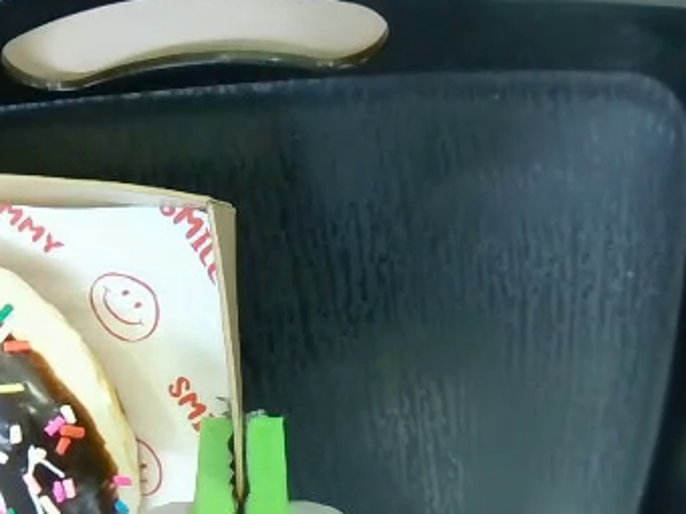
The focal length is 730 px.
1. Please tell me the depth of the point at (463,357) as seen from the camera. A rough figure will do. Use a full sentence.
The camera sees the point at (463,357) at a depth of 19 centimetres.
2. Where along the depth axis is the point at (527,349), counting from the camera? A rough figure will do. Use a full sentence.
The camera's distance to the point at (527,349) comes out to 19 centimetres.
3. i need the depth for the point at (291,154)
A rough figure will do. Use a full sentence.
From the lens, the point at (291,154) is about 17 centimetres away.
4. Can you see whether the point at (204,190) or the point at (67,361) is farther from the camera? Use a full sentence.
Seen from the camera, of the point at (204,190) and the point at (67,361) the further one is the point at (204,190).
